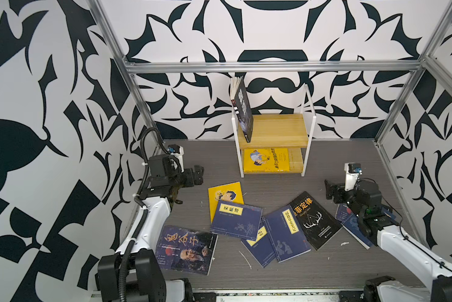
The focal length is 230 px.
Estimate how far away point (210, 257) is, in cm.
83.9
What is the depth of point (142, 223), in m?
0.502
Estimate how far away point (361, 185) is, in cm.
66.8
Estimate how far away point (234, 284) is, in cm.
80.1
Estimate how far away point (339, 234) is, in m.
0.907
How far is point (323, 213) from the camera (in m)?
0.957
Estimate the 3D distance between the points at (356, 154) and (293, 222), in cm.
57.8
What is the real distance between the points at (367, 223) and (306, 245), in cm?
29.1
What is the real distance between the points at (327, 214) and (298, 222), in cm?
13.4
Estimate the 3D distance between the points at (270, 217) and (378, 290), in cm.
43.1
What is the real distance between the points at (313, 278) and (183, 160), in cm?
60.6
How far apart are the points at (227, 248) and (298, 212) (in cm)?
31.6
